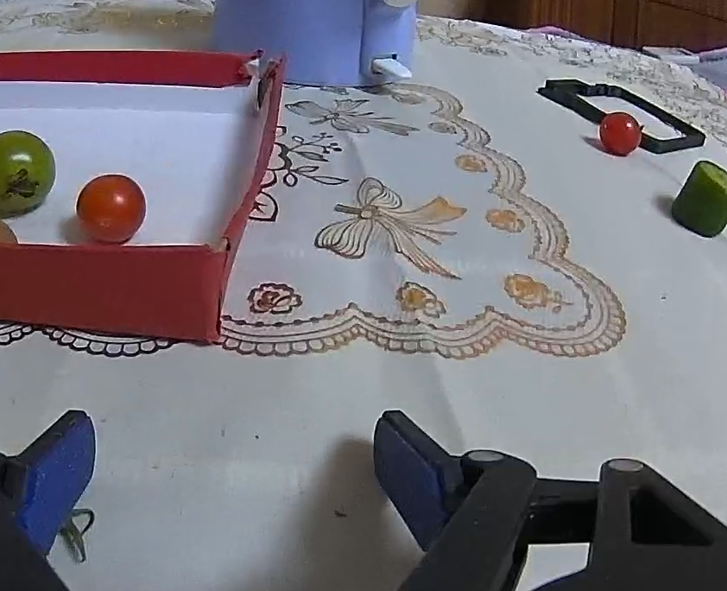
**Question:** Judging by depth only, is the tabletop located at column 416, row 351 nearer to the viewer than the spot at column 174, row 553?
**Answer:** nope

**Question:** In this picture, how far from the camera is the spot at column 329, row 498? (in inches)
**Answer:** roughly 6.2 in

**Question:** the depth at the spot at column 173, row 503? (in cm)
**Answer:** roughly 14.8 cm

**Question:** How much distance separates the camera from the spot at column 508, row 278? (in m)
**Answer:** roughly 0.253 m

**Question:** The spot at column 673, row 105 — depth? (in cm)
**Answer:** roughly 52.2 cm

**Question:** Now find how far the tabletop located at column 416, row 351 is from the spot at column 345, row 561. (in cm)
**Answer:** roughly 8.2 cm

